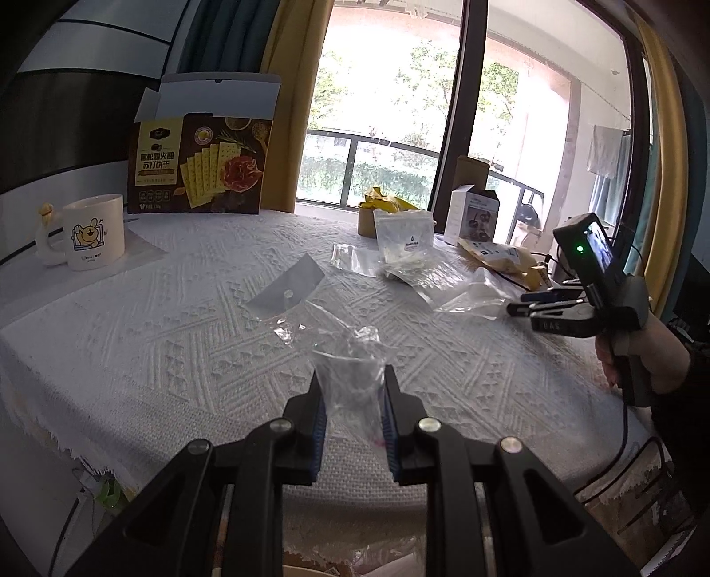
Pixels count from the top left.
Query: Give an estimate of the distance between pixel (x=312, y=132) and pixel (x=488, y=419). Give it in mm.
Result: 2442 millimetres
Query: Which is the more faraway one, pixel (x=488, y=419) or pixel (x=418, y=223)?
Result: pixel (x=418, y=223)
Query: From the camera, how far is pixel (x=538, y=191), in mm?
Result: 1918 millimetres
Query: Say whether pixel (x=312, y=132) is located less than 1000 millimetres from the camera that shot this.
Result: no
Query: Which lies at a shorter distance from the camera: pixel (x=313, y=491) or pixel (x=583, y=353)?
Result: pixel (x=313, y=491)
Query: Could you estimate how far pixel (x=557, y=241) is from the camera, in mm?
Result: 200 millimetres
